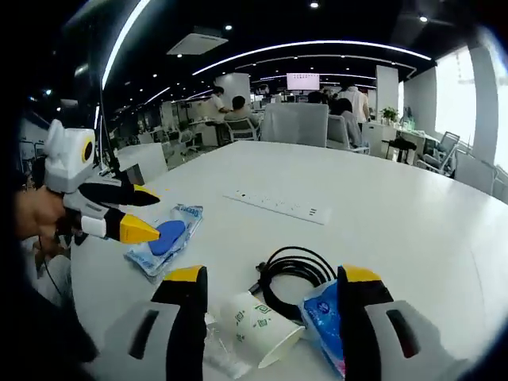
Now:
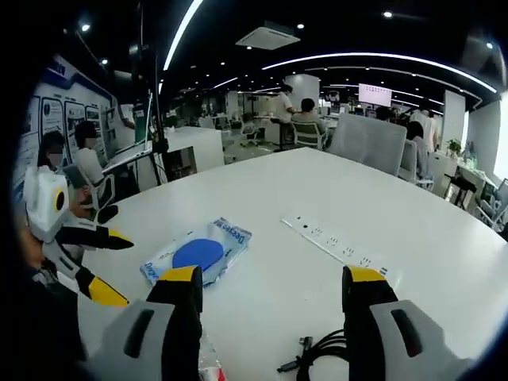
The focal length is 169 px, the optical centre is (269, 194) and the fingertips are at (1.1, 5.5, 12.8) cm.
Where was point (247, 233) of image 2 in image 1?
[199, 207]
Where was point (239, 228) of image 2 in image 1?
[193, 206]
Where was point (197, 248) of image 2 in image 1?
[165, 229]
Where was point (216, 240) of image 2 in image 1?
[178, 219]
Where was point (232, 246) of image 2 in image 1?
[191, 220]
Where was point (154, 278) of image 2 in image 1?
[140, 260]
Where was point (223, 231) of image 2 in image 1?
[181, 212]
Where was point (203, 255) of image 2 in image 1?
[171, 232]
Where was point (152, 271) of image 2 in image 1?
[135, 255]
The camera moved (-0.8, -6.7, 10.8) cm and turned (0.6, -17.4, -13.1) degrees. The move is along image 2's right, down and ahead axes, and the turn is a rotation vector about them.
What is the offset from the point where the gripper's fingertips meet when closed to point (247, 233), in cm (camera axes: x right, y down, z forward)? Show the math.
Same point in image 1: (199, 207)
Lens distortion: small
Corrected for the turn = (199, 207) rotated by (-0.6, 17.4, 13.1) degrees = (252, 198)
Parallax in y = 198 - 233 = -35 px
Pixels from centre = 198 - 194 = 4 px
Depth = (focal length * move down - pixels from centre * move ahead) / parallax = (169 * (-6.7) - 4 * 10.8) / (-35) = (-1132.3 - 43.2) / (-35) = -1175.5 / (-35) = 33.6 cm
Right of the camera ~ -4.4 cm
Down from the camera ~ 8.0 cm
Offset = (right, down, depth) - fingertips = (-4.4, 8.0, 33.6) - (1.1, 5.5, 12.8) = (-5.5, 2.5, 20.8) cm
If I closed now, would that point be between the fingertips? no
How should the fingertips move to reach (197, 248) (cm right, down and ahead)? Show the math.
Same point in image 1: (165, 229)
Lens distortion: too large to triangulate
Depth by eye ~ 30.3 cm
Right of the camera ~ -14.4 cm
Down from the camera ~ 10.9 cm
Offset = (right, down, depth) - fingertips = (-14.4, 10.9, 30.3) - (1.1, 5.5, 12.8) = (-15.5, 5.4, 17.5) cm
If I closed now, would that point be between the fingertips? no
